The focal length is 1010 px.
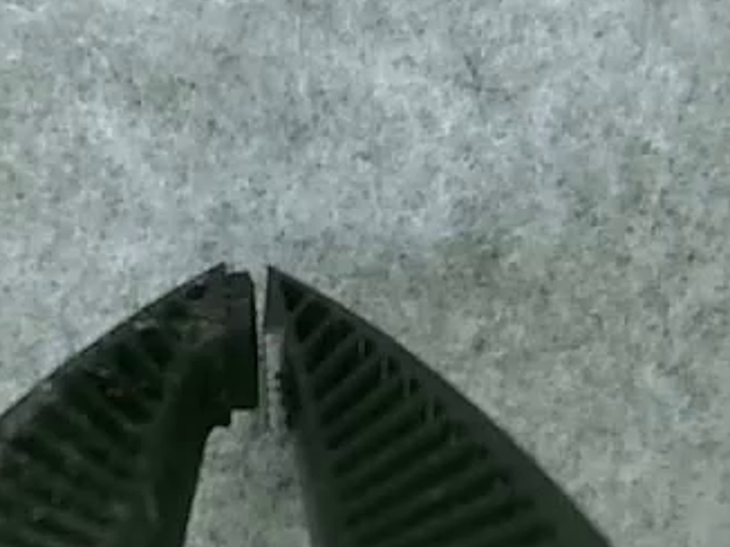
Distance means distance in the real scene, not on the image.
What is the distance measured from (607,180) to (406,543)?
2.76 inches

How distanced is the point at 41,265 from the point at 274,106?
37mm

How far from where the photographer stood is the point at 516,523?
0.092 meters

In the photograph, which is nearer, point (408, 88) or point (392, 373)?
point (392, 373)

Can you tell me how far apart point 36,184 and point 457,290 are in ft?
0.190

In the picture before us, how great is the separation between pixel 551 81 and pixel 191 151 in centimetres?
5.0

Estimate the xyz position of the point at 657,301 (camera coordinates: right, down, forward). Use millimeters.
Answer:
(40, 4, 145)

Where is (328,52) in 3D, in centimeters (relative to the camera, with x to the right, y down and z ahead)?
(-0.5, -2.9, 13.3)

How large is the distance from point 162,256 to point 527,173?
5.1cm

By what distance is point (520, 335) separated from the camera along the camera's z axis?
142 millimetres

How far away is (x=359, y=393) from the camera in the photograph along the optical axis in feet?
0.359

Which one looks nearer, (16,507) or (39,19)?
(16,507)

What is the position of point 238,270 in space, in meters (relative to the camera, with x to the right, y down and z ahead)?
(-0.017, 0.000, 0.135)

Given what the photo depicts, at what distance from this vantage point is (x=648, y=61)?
0.463 feet

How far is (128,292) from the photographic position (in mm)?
132

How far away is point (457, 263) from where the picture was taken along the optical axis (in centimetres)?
14.0

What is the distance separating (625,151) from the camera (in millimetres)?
142

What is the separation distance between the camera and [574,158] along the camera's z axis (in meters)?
0.141

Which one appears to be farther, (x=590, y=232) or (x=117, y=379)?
(x=590, y=232)

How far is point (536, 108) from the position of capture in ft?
0.457

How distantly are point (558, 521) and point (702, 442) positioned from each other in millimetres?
64
